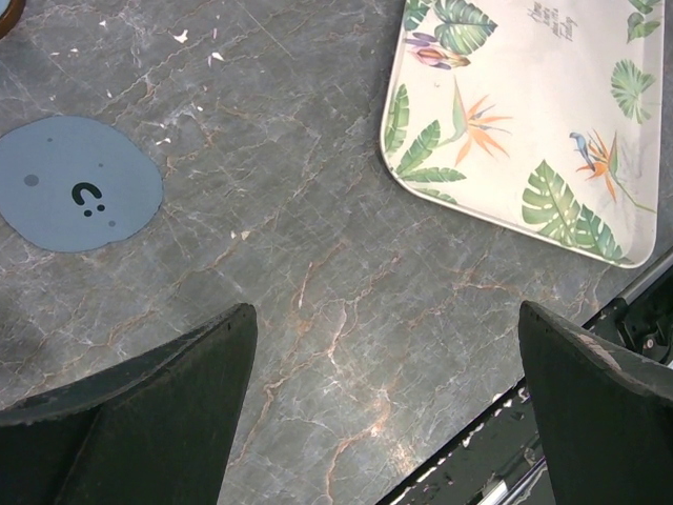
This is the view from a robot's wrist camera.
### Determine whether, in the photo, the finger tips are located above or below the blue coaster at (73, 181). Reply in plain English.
In the photo, the finger tips are below the blue coaster at (73, 181).

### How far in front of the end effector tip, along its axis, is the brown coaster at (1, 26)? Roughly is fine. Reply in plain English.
Close to 7 inches.

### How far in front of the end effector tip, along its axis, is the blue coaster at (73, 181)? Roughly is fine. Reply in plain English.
Close to 5 inches.

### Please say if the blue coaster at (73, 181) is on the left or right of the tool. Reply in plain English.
Hmm, left.

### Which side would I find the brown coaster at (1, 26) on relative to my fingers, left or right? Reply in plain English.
Left, judging by the image.

